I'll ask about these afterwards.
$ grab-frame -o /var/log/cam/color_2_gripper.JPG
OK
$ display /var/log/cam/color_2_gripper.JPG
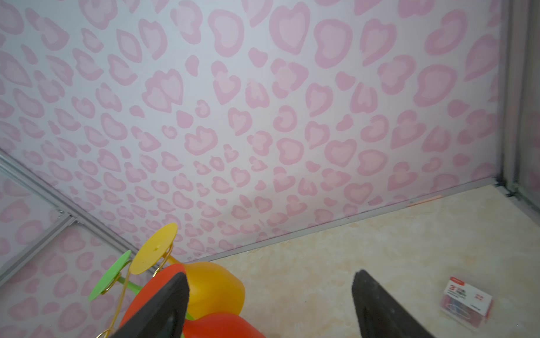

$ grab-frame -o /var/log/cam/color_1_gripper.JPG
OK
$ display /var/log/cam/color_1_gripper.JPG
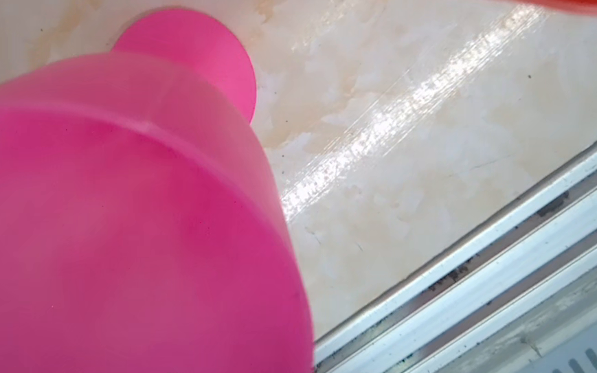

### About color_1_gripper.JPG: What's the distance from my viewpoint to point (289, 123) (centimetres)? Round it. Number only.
24

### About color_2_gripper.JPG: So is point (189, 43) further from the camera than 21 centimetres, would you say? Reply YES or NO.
YES

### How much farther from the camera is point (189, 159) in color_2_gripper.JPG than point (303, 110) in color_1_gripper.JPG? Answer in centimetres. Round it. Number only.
31

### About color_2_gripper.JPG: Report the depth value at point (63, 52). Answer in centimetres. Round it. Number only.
43

